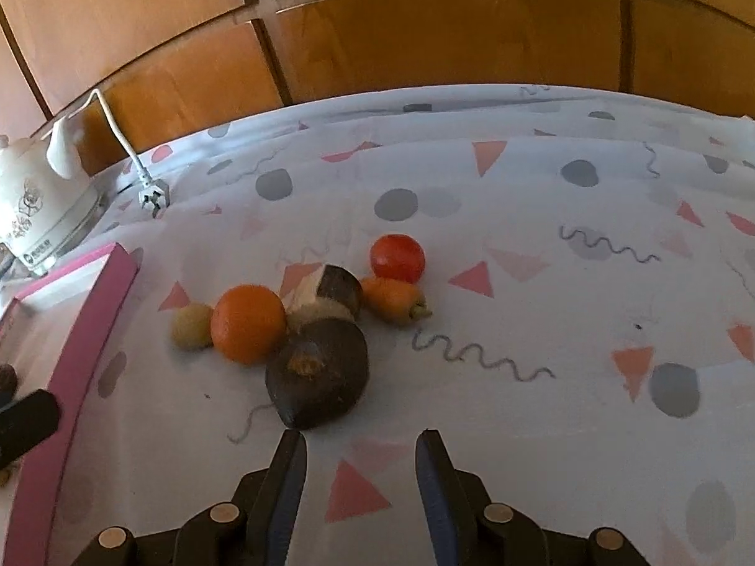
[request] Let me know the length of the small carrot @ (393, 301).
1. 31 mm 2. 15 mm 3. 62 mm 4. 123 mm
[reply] 1. 31 mm
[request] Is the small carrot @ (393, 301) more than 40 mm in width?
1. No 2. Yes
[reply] 1. No
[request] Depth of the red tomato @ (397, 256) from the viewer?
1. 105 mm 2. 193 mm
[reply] 2. 193 mm
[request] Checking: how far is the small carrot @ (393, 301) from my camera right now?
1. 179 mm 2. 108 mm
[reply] 1. 179 mm
